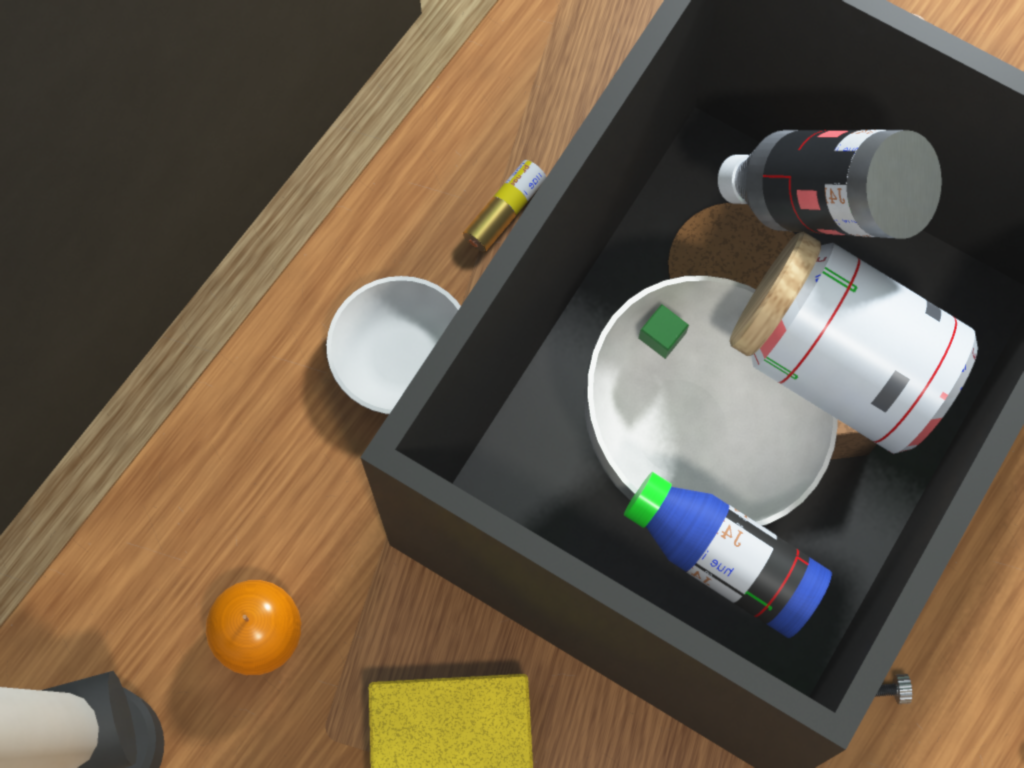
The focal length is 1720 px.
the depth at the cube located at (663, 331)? 105.5 cm.
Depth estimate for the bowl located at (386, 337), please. 119.2 cm.
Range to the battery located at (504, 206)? 120.4 cm.
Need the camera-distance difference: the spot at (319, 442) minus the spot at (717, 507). 20.1 cm.
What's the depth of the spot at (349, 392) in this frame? 115.5 cm.
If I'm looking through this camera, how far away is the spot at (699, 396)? 110.3 cm.
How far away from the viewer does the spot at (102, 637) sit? 113.4 cm.
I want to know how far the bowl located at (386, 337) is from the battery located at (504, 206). 12.3 cm.
